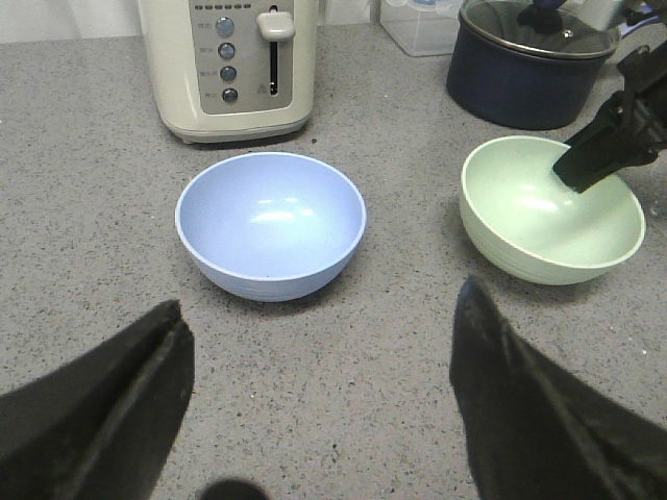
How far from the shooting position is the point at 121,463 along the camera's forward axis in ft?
0.263

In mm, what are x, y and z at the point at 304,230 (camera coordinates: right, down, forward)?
(-23, 3, 406)

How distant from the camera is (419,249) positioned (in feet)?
1.359

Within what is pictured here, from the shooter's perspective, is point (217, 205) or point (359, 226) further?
point (217, 205)

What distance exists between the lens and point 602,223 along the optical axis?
403 mm

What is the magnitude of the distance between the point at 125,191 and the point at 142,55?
0.244 meters

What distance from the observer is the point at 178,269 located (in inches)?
15.09

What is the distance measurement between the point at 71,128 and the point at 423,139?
34.7cm

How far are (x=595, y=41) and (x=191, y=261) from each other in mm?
440

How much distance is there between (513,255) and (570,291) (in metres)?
0.079

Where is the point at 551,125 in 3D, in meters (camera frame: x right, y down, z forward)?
(0.237, -0.110, 0.561)

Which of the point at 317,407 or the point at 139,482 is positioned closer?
the point at 139,482

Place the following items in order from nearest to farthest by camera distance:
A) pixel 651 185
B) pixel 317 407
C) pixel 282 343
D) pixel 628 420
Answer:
pixel 628 420, pixel 317 407, pixel 282 343, pixel 651 185

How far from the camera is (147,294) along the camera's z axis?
36.5 cm

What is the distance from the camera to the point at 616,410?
74mm

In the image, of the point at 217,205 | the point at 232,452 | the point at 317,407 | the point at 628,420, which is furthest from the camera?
the point at 217,205

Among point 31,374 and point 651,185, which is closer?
point 31,374

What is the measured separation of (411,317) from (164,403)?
0.286 m

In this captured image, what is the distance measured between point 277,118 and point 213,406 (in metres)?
0.269

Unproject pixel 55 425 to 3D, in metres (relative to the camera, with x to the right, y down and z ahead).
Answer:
(-0.036, 0.026, 0.066)

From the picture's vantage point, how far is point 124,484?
8.2cm

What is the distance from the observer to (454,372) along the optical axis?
0.367 ft

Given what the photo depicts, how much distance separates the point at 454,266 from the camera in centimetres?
40.4
